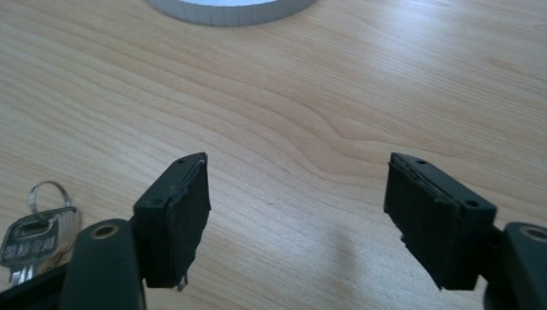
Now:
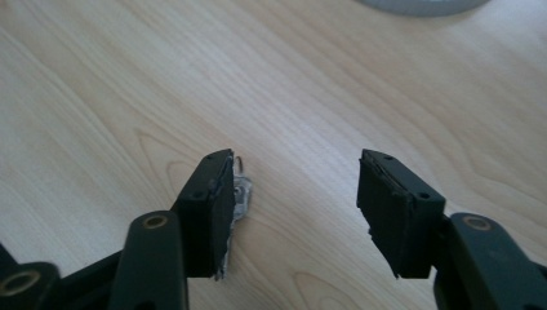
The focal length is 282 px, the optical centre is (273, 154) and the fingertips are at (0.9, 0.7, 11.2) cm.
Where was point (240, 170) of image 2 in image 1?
[65, 202]
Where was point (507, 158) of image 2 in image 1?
[368, 116]
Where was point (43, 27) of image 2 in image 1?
out of view
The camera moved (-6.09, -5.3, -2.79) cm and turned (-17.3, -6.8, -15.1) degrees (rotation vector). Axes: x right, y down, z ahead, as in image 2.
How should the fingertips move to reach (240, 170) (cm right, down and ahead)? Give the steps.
Match in image 1: (65, 202)
Lens distortion: small
Corrected for the turn = (65, 202) rotated by (17.3, 6.8, 15.1) degrees = (115, 68)
Shift in x = 115 - 240 = -125 px
Pixels from centre = 115 - 273 = -158 px
Depth = (focal length * move right - pixels from centre * move ahead) / shift = (282 * (-6.09) - (-158) * (-2.79)) / (-125) = (-1717.38 - 440.82) / (-125) = -2158.2 / (-125) = 17.3 cm
Right of the camera = (x - centre x) * depth / focal length = (240 - 273) * 17.3 / 282 = -2.0 cm
Down from the camera = (y - centre y) * depth / focal length = (170 - 154) * 17.3 / 282 = 1.0 cm
Offset = (right, down, depth) - fingertips = (-2.0, 1.0, 17.3) - (0.9, 0.7, 11.2) = (-2.9, 0.3, 6.1) cm
Between the fingers? no
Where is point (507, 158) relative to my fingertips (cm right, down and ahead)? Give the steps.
Match in image 1: (368, 116)
Lens distortion: small
Corrected for the turn = (368, 116) rotated by (17.3, 6.8, 15.1) degrees = (436, 55)
Shift in y = 55 - 158 = -103 px
Pixels from centre = 55 - 154 = -99 px
Depth = (focal length * move down - pixels from centre * move ahead) / shift = (282 * (-5.3) - (-99) * (-2.79)) / (-103) = (-1494.6 - 276.21) / (-103) = -1770.81 / (-103) = 17.2 cm
Right of the camera ~ 14.5 cm
Down from the camera ~ 0.2 cm
Offset = (right, down, depth) - fingertips = (14.5, 0.2, 17.2) - (0.9, 0.7, 11.2) = (13.6, -0.5, 6.0) cm
Between the fingers? no
